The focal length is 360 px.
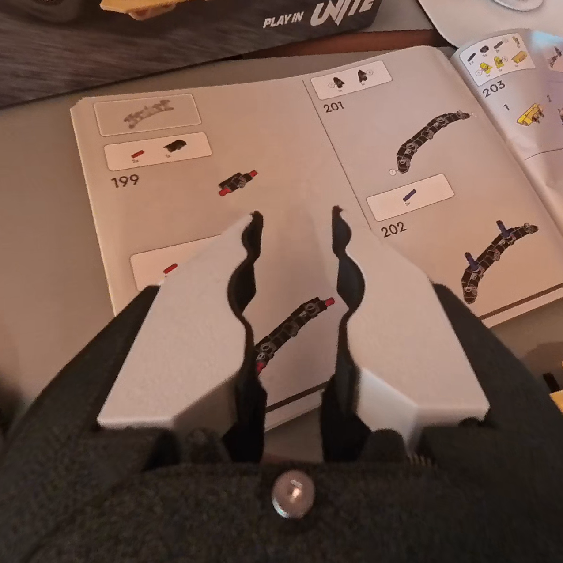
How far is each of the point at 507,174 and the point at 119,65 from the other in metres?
0.24

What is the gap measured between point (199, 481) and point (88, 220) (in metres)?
0.16

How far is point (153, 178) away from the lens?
18.9 cm

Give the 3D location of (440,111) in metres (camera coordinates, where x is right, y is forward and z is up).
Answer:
(0.108, 0.221, 0.115)

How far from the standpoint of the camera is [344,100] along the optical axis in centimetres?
22.2

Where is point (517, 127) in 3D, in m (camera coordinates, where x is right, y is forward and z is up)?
(0.167, 0.230, 0.110)

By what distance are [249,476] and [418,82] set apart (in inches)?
10.10

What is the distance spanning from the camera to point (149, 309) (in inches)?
3.52

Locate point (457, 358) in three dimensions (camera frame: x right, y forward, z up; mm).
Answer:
(37, 74, -15)

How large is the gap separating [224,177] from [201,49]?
0.09 metres

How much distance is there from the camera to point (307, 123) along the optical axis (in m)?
0.22

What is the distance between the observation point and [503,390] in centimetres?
6.8

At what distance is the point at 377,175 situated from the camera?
210 mm

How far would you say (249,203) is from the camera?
0.20 meters

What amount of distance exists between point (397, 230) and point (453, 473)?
16.3 centimetres

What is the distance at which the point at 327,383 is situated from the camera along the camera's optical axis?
0.17 metres

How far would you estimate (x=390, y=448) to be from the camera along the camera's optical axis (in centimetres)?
6.0
